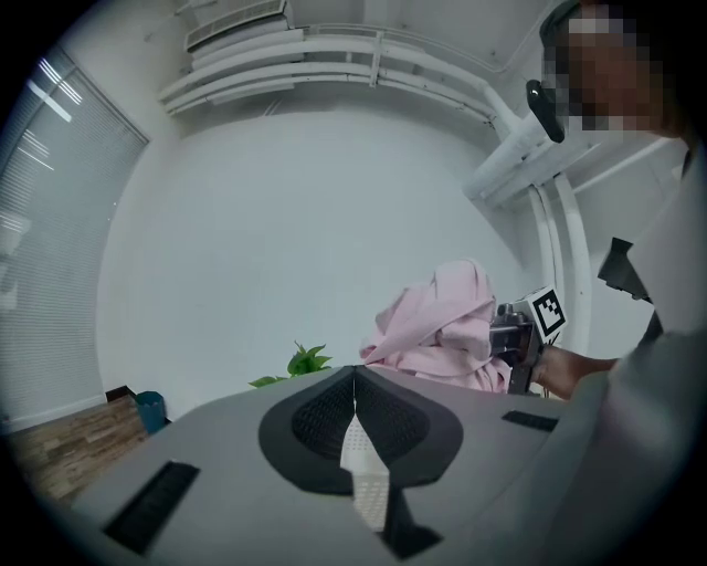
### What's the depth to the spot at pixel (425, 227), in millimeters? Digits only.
874

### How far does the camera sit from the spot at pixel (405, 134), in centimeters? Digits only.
95.9

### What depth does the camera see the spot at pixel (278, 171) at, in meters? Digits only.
0.873

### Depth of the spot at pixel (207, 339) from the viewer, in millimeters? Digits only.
743

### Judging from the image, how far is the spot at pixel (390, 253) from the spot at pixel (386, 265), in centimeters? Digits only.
7.1

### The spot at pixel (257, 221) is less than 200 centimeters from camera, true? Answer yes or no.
yes

